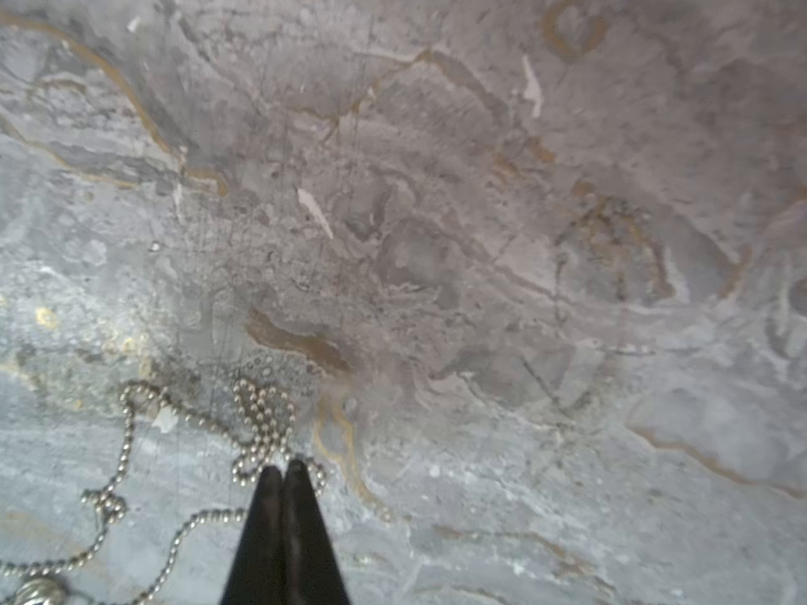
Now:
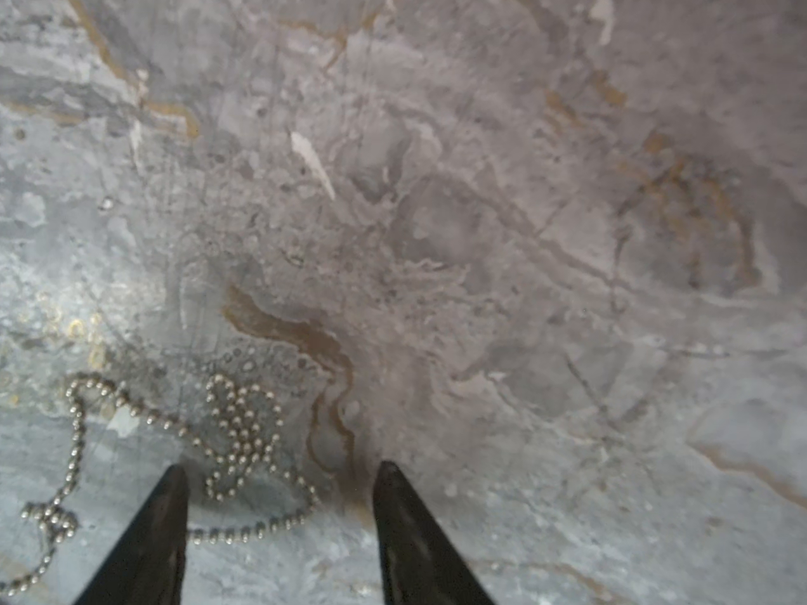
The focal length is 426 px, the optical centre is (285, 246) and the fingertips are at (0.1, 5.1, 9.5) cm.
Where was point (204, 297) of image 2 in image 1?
[231, 317]
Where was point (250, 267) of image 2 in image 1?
[267, 293]
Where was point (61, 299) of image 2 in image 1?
[117, 321]
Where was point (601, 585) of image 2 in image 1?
[565, 550]
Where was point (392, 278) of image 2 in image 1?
[379, 299]
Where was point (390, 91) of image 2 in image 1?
[373, 156]
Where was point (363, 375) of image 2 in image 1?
[359, 377]
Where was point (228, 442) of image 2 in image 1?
[250, 435]
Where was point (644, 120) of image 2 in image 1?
[571, 172]
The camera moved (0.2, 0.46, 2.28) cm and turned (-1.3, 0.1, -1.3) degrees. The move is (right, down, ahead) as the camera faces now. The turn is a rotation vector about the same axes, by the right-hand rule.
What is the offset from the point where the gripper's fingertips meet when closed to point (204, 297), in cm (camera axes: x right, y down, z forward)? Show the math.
Same point in image 1: (231, 317)
Lens distortion: small
Without the rotation = (231, 317) rotated by (1.3, -0.1, 1.3) degrees = (229, 306)
Shift in x = 229 - 204 = 25 px
Pixels from centre = 229 - 285 = -56 px
Depth = (focal length * move right - pixels from centre * move ahead) / shift = (426 * 0.2 - (-56) * 2.28) / 25 = (85.2 - (-127.68)) / 25 = 212.88 / 25 = 8.5 cm
Right of the camera = (x - centre x) * depth / focal length = (204 - 285) * 8.5 / 426 = -1.6 cm
Down from the camera = (y - centre y) * depth / focal length = (297 - 246) * 8.5 / 426 = 1.0 cm
Offset = (right, down, depth) - fingertips = (-1.6, 1.0, 8.5) - (0.1, 5.1, 9.5) = (-1.7, -4.1, -1.0) cm
Between the fingers? no
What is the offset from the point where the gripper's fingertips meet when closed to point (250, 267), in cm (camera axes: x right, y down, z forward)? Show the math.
Same point in image 1: (267, 293)
Lens distortion: small, but non-square pixels can throw off triangulation
Depth ≈ 8.5 cm
Right of the camera = (x - centre x) * depth / focal length = (250 - 285) * 8.5 / 426 = -0.7 cm
Down from the camera = (y - centre y) * depth / focal length = (267 - 246) * 8.5 / 426 = 0.4 cm
Offset = (right, down, depth) - fingertips = (-0.7, 0.4, 8.5) - (0.1, 5.1, 9.5) = (-0.8, -4.7, -1.0) cm
Between the fingers? no
